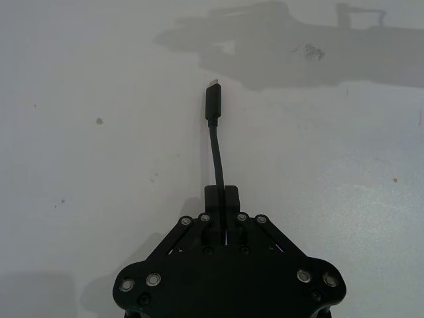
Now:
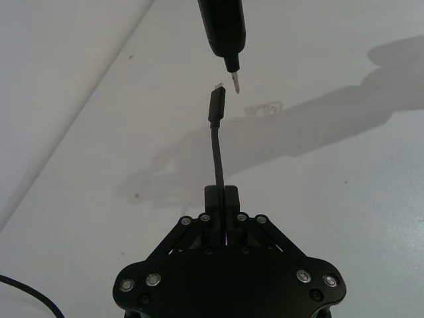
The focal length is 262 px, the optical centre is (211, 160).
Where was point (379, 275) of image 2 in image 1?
[412, 307]
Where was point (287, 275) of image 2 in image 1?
on the gripper
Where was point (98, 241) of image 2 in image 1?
[37, 169]
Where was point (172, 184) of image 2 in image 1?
[162, 117]
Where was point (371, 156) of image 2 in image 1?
out of view
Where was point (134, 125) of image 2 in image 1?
[120, 18]
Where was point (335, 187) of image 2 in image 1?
[380, 182]
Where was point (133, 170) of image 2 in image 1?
[107, 82]
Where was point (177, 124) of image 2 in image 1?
[185, 35]
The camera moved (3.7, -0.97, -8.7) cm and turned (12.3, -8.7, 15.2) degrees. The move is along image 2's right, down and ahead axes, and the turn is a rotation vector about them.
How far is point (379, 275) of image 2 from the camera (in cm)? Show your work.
Match in image 1: (412, 307)
Lens distortion: small
Without the rotation = (412, 307) rotated by (-12.3, 8.7, -15.2) degrees = (578, 338)
Disparity in x = 578 - 379 = 199 px
Pixels from centre = 578 - 211 = 367 px
Depth = (focal length × move right - pixels from centre × move ahead) / disparity = (262 × 3.7 - 367 × (-8.7)) / 199 = (969.4 - (-3192.9)) / 199 = 4162.3 / 199 = 20.9 cm
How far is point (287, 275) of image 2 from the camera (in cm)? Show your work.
Match in image 1: it moves with the camera, so can't triangulate
Estimated depth ≈ 9.9 cm
